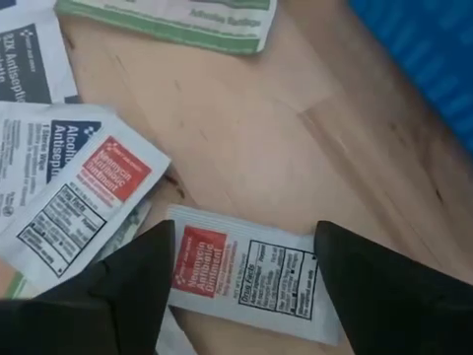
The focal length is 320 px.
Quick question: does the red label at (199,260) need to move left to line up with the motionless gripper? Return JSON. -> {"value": false}
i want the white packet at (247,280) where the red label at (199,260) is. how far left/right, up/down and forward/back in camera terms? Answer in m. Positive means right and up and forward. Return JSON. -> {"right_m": -0.015, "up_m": 0.006, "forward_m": 0.002}
